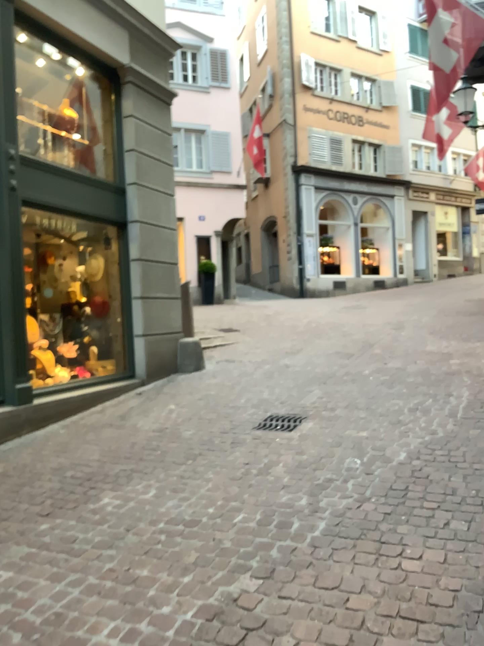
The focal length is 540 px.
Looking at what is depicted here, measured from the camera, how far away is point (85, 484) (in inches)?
142

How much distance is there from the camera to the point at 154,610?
2.17 meters

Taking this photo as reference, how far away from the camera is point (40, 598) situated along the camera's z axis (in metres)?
2.33

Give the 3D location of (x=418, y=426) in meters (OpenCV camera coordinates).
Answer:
(1.37, 0.85, 4.20)

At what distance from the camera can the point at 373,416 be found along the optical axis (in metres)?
4.57

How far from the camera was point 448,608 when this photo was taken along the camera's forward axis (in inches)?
79.1

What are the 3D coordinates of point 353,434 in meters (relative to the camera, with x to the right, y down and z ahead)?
(0.86, 0.91, 4.18)

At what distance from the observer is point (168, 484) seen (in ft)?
11.5

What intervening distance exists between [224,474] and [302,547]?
3.70 feet

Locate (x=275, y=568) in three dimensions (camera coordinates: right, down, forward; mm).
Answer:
(148, 1103, 2383)

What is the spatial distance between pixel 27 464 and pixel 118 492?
3.47ft

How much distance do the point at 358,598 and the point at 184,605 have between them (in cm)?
69

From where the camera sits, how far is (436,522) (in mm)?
2660

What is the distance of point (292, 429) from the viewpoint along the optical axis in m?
4.45

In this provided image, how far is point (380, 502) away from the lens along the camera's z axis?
296 cm
